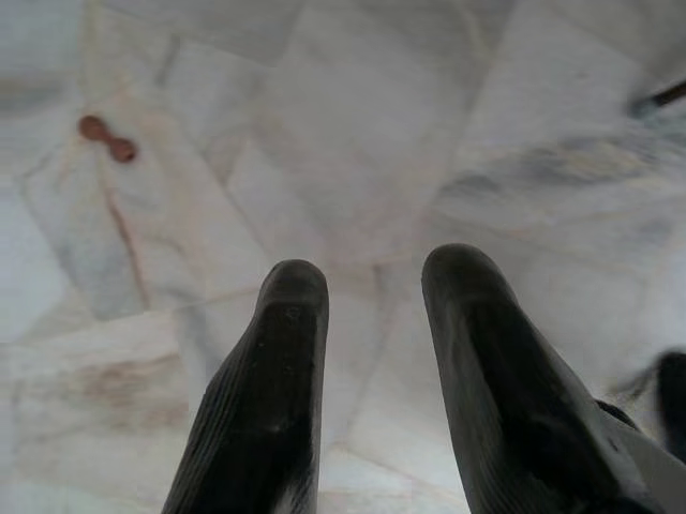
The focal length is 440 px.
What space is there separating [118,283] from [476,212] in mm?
588

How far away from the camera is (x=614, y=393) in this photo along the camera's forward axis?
59.4 cm

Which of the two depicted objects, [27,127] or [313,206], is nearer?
[313,206]

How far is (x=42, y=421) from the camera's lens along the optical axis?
2.474ft

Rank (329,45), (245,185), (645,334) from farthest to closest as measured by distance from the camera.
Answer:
(329,45)
(245,185)
(645,334)

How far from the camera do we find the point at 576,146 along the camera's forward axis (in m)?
0.621

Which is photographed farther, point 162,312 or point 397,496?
point 162,312

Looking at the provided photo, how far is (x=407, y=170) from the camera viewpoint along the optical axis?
2.165 ft

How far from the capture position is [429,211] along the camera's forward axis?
0.644m

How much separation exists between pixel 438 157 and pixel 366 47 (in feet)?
0.930

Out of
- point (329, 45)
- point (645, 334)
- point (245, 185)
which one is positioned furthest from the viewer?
point (329, 45)

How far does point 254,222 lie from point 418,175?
0.866ft

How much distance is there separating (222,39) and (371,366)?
65.6 cm

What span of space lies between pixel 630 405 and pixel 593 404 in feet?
2.142

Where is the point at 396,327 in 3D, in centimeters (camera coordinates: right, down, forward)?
(7.2, 10.2, 64.0)

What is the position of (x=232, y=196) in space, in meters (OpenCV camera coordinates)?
(-0.185, -0.099, 0.705)

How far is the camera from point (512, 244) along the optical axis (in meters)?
0.621

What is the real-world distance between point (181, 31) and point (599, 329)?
87.6 cm

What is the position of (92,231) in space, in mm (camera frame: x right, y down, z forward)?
(-441, -45, 754)

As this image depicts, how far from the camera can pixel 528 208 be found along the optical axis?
24.45 inches

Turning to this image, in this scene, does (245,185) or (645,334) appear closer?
(645,334)

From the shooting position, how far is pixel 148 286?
28.09 inches

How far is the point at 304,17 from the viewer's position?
82.2cm
